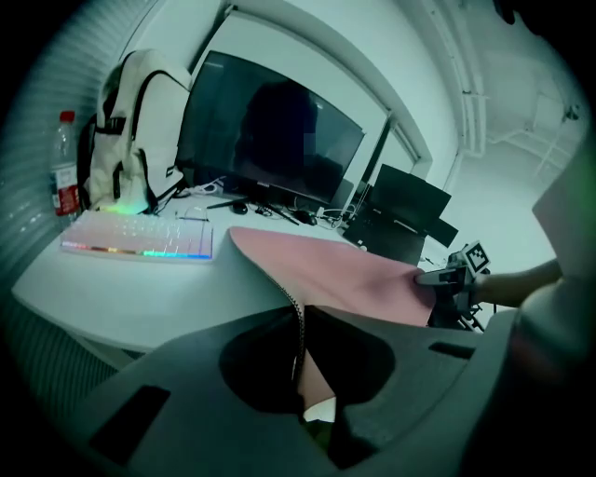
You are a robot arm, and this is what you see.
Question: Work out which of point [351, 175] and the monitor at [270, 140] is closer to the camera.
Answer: The closer one is the monitor at [270, 140].

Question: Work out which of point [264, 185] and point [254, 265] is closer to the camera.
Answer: The closer one is point [254, 265].

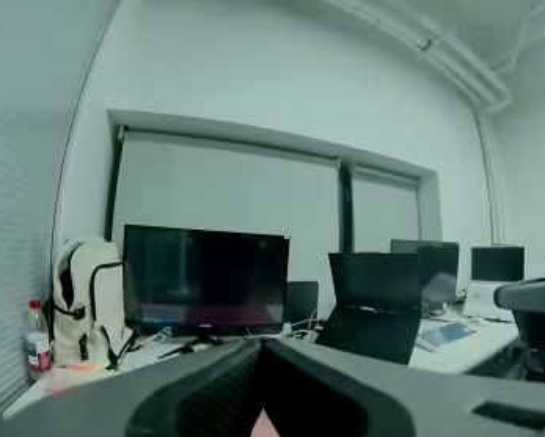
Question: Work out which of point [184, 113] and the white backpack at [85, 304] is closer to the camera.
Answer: The closer one is the white backpack at [85, 304].

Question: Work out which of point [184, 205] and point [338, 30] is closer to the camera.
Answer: The closer one is point [184, 205].

